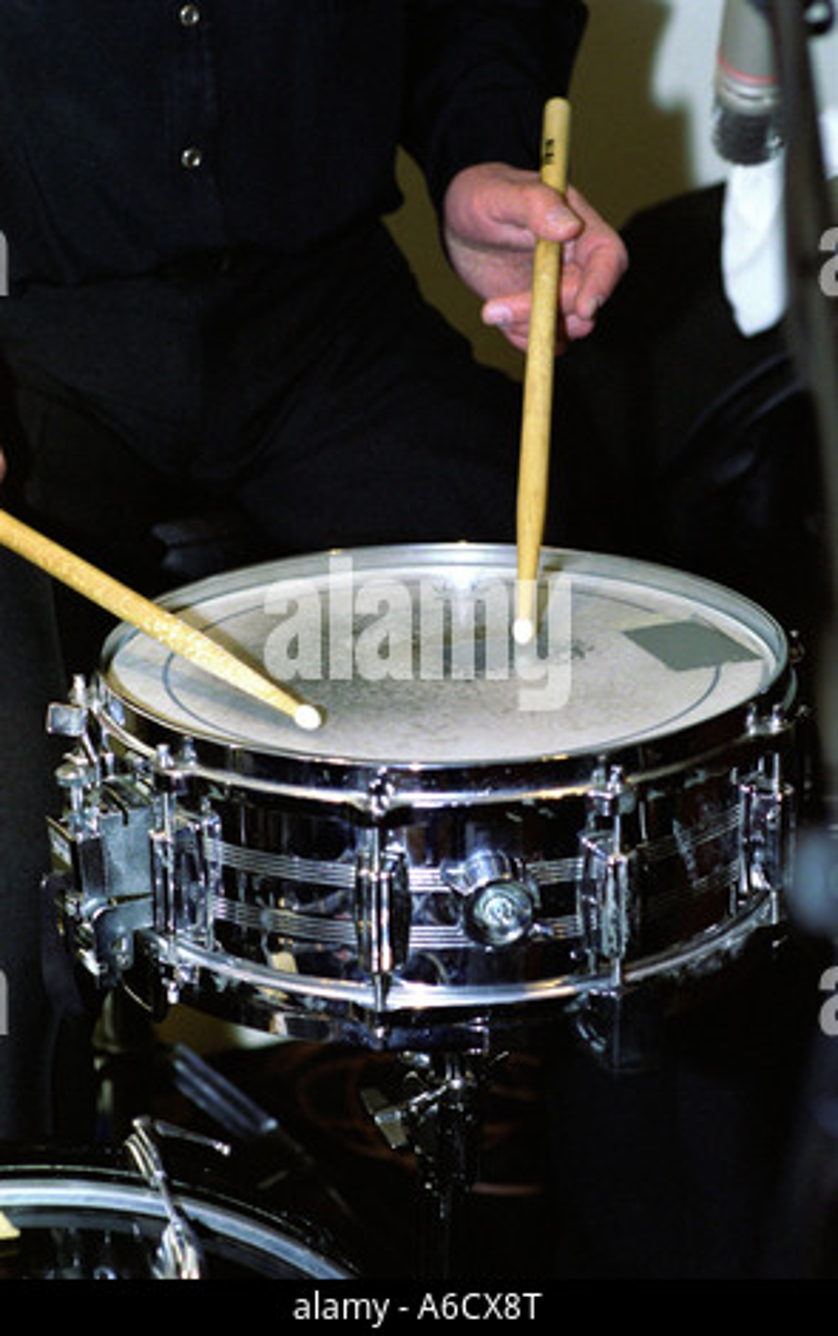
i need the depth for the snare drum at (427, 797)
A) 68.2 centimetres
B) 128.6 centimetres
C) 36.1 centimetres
B
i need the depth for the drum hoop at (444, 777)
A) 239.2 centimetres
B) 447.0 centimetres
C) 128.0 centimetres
C
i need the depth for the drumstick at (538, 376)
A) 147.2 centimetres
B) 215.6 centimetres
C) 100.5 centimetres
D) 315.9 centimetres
A
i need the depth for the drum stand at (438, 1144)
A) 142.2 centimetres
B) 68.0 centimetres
A
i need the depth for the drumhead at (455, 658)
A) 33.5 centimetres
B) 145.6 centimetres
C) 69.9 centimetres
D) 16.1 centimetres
B
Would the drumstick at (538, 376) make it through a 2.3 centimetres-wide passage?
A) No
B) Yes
B
